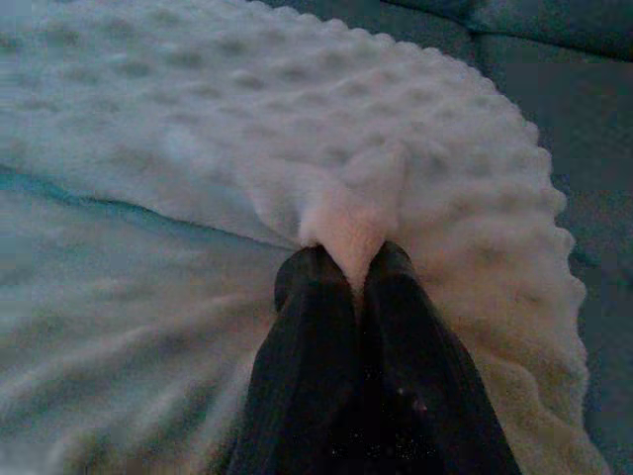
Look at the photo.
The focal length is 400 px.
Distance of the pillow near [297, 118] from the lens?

I'd say 13.4 cm.

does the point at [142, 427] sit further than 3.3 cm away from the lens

Yes.

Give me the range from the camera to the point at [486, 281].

Approximately 10.7 cm.

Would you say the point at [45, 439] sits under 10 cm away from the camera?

Yes.

